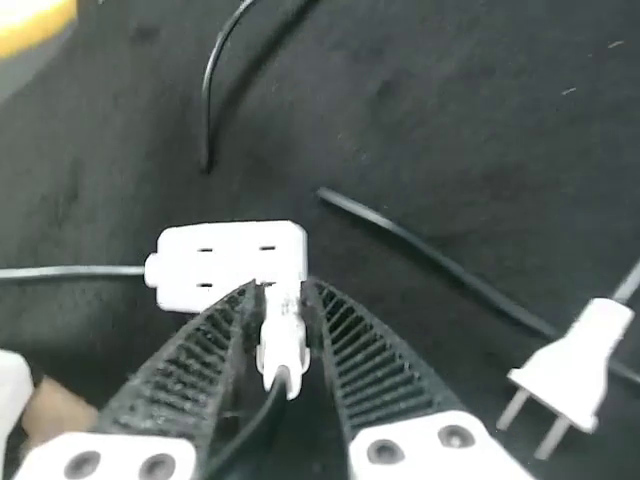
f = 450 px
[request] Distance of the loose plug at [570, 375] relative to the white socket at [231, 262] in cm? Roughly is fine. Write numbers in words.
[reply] Eleven centimetres
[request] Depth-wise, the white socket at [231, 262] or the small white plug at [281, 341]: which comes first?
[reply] The small white plug
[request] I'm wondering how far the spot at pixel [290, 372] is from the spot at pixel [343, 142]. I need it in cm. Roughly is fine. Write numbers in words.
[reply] Nine centimetres
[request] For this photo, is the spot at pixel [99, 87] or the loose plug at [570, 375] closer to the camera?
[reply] The loose plug at [570, 375]
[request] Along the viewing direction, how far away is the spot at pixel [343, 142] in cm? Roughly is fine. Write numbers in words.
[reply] Seventeen centimetres
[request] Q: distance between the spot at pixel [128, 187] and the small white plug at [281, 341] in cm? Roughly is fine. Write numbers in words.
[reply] Ten centimetres
